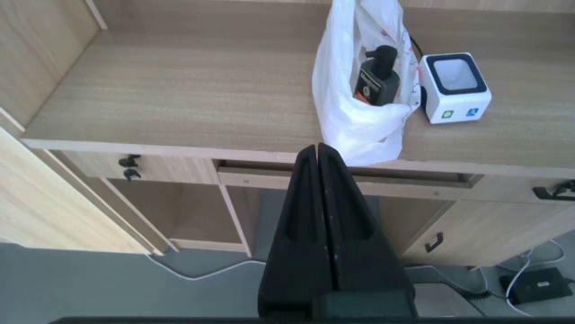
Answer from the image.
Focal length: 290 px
Operator: What's the camera depth reading for point (90, 67) in centimeters? Number only.
Robot: 62.3
Operator: In three-dimensional space, how far apart are point (384, 93) and point (172, 306) in centimeters? Number only.
Robot: 97.0
Operator: Calculate the distance from point (118, 302) to point (90, 67). (in centimeters) Number only.
Robot: 80.2
Operator: Which is farther away in this picture, point (239, 59) or point (384, 93)?
Robot: point (239, 59)
Operator: Distance of point (278, 160) relative to point (535, 193) in centimeters? Number only.
Robot: 49.8
